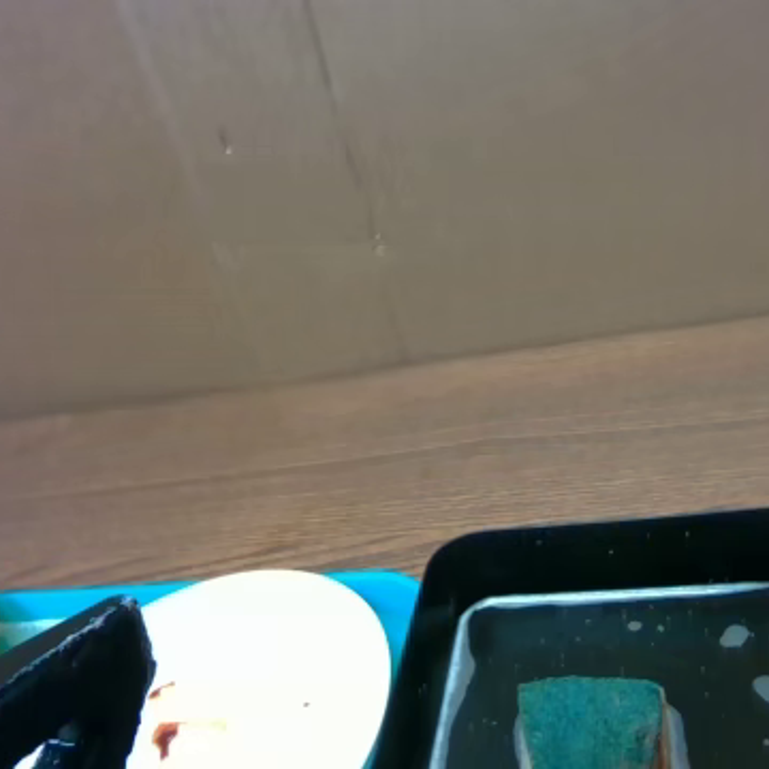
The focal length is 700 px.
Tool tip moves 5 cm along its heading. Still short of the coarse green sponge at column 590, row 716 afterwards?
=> Yes.
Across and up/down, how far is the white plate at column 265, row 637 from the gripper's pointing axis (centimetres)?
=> 10.9 cm to the left, 19.4 cm down.
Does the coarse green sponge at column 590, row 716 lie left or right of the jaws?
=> Right.
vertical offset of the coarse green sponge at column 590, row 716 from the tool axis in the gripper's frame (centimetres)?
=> 14.3 cm down.
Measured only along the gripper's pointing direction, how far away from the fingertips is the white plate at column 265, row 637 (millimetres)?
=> 194 mm.
